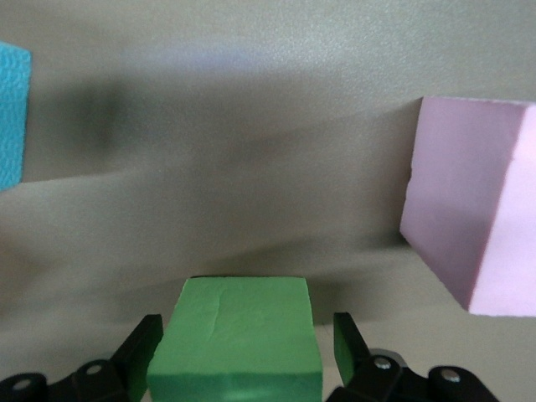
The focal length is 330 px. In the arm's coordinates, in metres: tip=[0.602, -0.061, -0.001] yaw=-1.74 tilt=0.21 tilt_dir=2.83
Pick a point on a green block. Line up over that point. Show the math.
Green block: pixel (234, 327)
Going straight down, the gripper lands at: (249, 313)
Error right in the picture ≈ -0.002 m
Error up in the picture ≈ 0.023 m, ignoring height (the point only appears below the landing spot because of the viewpoint)
Picture right, in the arm's axes = (cos(yaw), sin(yaw)) = (cos(-1.74), sin(-1.74)) = (-0.168, -0.986)
Picture up, in the arm's axes = (-sin(yaw), cos(yaw)) = (0.986, -0.168)
Move = error right × picture right + error up × picture up = -0.002 × (-0.168, -0.986) + 0.023 × (0.986, -0.168) = (0.023, -0.002) m
Goal = tip + move = (0.602, -0.061) + (0.023, -0.002) = (0.625, -0.063) m
Length of the move = √(0.023² + (-0.002)²) = 0.023 m
Already lined up (within 0.02 m)? 0.023 ≥ 0.02, so no
